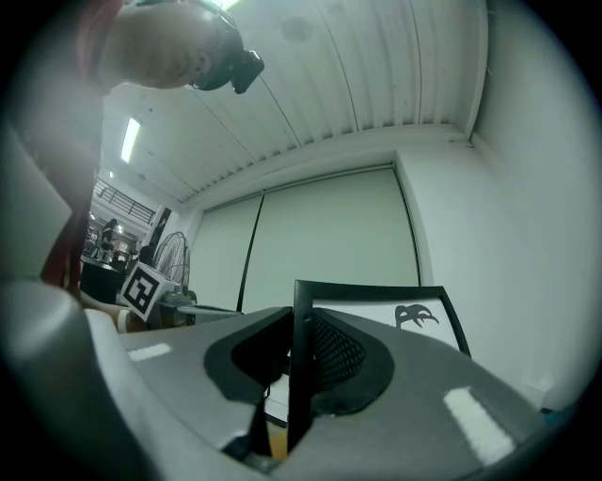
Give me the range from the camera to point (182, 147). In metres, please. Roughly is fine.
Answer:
1.46 m
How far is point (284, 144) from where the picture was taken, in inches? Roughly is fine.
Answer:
60 in
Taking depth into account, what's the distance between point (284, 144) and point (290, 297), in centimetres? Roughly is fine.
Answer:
171 cm
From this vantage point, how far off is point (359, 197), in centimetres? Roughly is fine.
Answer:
132 cm
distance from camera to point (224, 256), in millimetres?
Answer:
1809 mm
